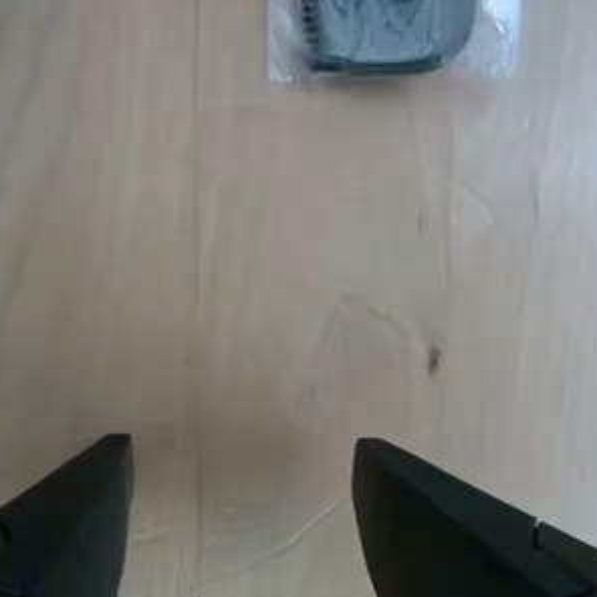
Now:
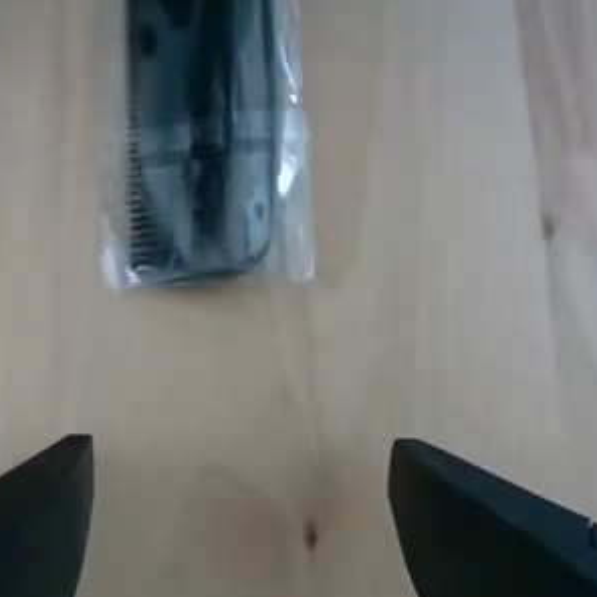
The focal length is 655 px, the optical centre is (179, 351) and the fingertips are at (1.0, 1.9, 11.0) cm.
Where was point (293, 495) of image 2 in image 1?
[421, 324]
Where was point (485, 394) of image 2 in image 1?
[593, 235]
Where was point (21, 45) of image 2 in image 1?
out of view
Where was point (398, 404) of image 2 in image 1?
[520, 240]
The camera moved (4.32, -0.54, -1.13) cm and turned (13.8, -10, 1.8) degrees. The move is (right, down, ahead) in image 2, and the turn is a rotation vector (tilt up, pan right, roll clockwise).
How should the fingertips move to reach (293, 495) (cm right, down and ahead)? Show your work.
Match in image 1: (421, 324)
Lens distortion: small
Corrected for the turn = (421, 324) rotated by (-13.8, 10, -1.8) degrees = (570, 478)
Parallax in x = 570 - 293 = 277 px
Pixels from centre = 570 - 179 = 391 px
Depth = (focal length · move right - pixels from centre · move ahead) / parallax = (655 · 4.32 - 391 · (-1.13)) / 277 = (2829.6 - (-441.83)) / 277 = 3271.43 / 277 = 11.8 cm
Right of the camera = (x - centre x) · depth / focal length = (293 - 179) · 11.8 / 655 = 2.1 cm
Down from the camera = (y - centre y) · depth / focal length = (495 - 351) · 11.8 / 655 = 2.6 cm
From the fingertips = (right, down, depth) - fingertips = (2.1, 2.6, 11.8) - (1.0, 1.9, 11.0) = (1.1, 0.7, 0.8) cm
Between the fingers? maybe
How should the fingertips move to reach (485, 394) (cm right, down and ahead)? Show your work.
Match in image 1: (593, 235)
Lens distortion: small
Corrected for the turn = (593, 235) rotated by (-13.8, 10, -1.8) degrees = (763, 373)
Parallax in x = 763 - 485 = 278 px
Pixels from centre = 763 - 179 = 584 px
Depth = (focal length · move right - pixels from centre · move ahead) / parallax = (655 · 4.32 - 584 · (-1.13)) / 278 = (2829.6 - (-659.92)) / 278 = 3489.52 / 278 = 12.6 cm
Right of the camera = (x - centre x) · depth / focal length = (485 - 179) · 12.6 / 655 = 5.9 cm
Down from the camera = (y - centre y) · depth / focal length = (394 - 351) · 12.6 / 655 = 0.8 cm
From the fingertips = (right, down, depth) - fingertips = (5.9, 0.8, 12.6) - (1.0, 1.9, 11.0) = (4.9, -1.1, 1.6) cm
Between the fingers? no
